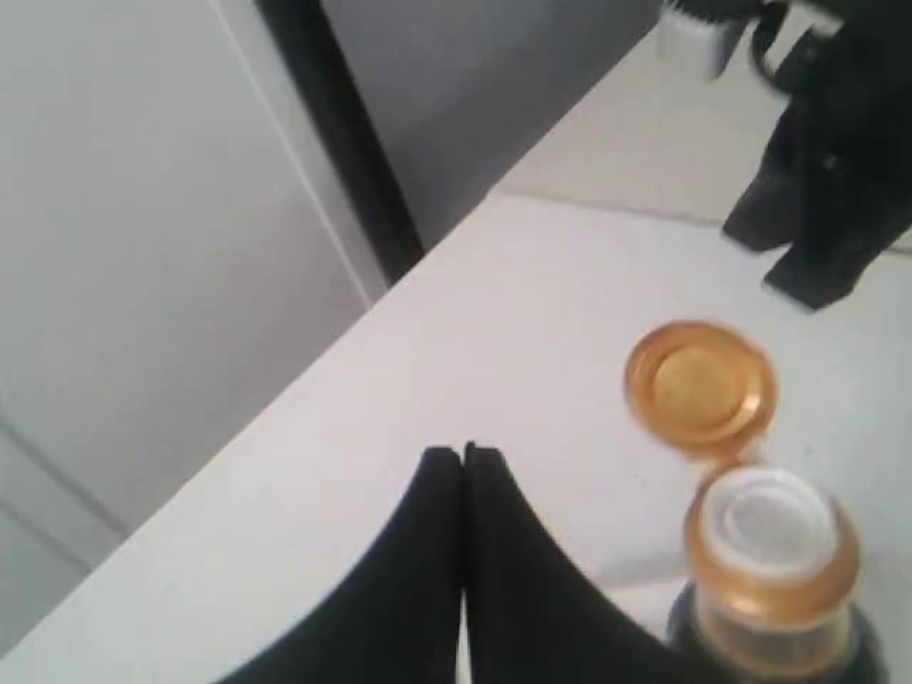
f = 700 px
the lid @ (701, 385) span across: 4.2 cm.
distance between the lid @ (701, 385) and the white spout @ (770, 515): 3.9 cm.
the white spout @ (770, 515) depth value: 19.3 cm.
